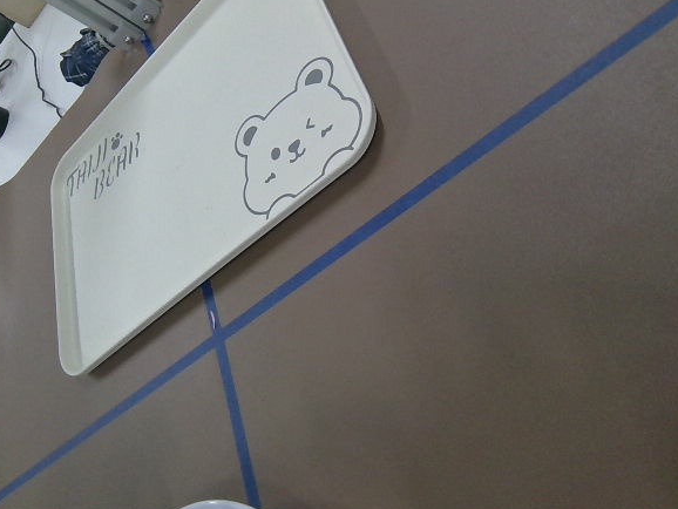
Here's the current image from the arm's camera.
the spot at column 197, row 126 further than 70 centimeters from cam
No
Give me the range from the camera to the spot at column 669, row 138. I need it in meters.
Around 0.252 meters.
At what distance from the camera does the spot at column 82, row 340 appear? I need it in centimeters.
51.3 centimeters, roughly.
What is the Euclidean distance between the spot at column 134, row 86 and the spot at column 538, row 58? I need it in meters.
About 0.421 meters.
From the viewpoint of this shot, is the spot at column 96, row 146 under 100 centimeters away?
Yes
